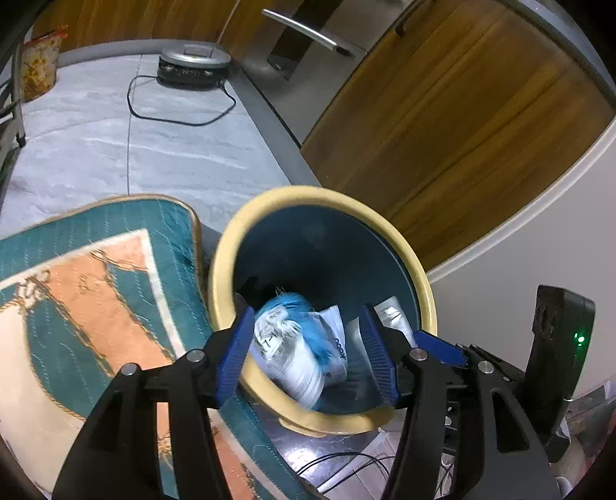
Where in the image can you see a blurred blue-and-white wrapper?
(288, 338)

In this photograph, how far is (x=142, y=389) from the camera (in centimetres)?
5.6

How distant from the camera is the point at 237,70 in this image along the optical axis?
0.78m

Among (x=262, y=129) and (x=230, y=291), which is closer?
(x=230, y=291)

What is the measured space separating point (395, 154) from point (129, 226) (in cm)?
43.3

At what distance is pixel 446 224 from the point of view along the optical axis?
1.176ft

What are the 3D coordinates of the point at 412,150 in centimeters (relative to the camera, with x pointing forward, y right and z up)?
(37.2, 19.5, 18.6)

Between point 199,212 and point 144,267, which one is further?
point 199,212

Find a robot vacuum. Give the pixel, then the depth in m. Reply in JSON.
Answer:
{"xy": [194, 65], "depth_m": 0.633}

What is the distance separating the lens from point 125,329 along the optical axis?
129 mm

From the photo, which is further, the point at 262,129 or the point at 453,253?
the point at 262,129

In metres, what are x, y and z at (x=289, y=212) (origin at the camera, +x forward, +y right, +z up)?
(0.256, -0.017, 0.044)

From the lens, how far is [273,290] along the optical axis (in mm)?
382

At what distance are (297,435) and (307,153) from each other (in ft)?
2.11

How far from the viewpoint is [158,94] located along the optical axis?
0.60 m

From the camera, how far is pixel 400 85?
34.4 cm

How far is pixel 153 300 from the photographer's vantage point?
0.493 ft

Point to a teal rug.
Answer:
[96,277]

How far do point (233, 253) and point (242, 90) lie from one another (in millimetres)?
918

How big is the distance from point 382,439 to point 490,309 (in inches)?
16.06
